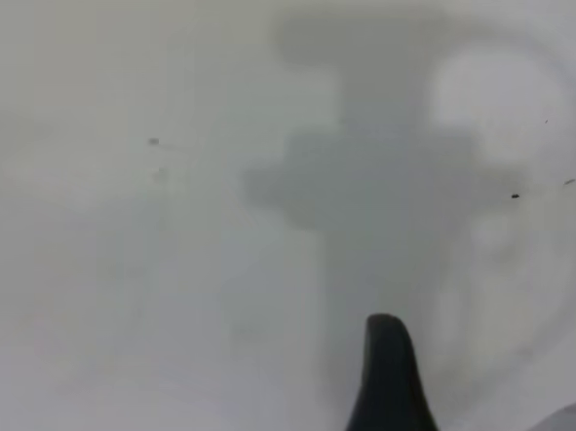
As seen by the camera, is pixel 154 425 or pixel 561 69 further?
pixel 154 425

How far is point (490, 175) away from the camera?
13.38 inches

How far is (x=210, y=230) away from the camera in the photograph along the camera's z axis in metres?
0.374

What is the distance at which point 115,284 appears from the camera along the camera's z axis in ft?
1.288

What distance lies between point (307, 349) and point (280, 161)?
0.124 meters

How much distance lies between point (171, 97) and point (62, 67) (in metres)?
0.068

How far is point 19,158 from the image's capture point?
0.381 m

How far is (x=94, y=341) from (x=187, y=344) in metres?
0.065

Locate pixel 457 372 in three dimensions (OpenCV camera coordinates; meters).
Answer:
(0.106, 0.098, 0.373)

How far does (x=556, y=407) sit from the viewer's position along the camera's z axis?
14.51 inches

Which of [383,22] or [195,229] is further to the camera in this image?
[195,229]

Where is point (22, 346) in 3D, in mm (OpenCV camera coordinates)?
(-182, 91, 414)

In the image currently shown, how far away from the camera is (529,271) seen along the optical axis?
0.351 metres

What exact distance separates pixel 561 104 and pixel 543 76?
0.061 feet

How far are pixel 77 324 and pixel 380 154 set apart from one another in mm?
231

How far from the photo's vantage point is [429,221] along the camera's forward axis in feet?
1.154

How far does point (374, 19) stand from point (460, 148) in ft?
0.281

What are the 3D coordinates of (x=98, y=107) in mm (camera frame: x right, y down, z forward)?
(-114, -66, 365)

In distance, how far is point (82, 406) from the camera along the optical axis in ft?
1.374

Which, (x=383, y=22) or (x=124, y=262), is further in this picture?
(x=124, y=262)

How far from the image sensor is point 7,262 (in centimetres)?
40.0
